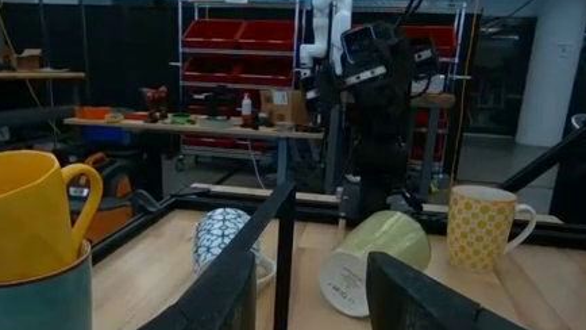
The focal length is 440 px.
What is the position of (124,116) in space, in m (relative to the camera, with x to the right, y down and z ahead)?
(-1.378, -0.388, 3.569)

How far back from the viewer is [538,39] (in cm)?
500.7

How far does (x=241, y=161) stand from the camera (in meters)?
4.552

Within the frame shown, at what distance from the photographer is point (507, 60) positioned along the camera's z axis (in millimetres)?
5083

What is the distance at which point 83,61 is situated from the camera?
4875mm

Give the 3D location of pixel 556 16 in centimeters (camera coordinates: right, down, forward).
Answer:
(286.1, -159.6, 493.5)

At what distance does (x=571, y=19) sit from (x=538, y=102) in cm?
90.5

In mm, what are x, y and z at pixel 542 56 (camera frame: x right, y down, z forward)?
(2759, -1197, 5009)

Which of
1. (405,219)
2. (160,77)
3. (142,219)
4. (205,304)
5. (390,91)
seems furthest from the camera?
(160,77)

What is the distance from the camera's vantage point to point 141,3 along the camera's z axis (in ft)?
15.895

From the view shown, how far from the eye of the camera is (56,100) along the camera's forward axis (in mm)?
4364

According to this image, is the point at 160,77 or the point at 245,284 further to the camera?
the point at 160,77

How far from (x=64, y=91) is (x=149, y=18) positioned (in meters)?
1.194

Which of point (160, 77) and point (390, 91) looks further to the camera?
point (160, 77)

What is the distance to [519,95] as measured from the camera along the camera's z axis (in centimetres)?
511.2

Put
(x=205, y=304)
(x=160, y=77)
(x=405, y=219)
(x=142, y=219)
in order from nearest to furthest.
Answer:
(x=205, y=304)
(x=405, y=219)
(x=142, y=219)
(x=160, y=77)

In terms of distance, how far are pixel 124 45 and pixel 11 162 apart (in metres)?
4.966

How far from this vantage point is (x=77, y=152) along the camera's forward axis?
11.452ft

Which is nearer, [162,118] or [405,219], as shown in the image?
[405,219]

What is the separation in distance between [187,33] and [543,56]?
3.904 m

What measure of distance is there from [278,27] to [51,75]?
7.142 feet

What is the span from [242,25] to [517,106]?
10.595 ft

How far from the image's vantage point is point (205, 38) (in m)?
4.562
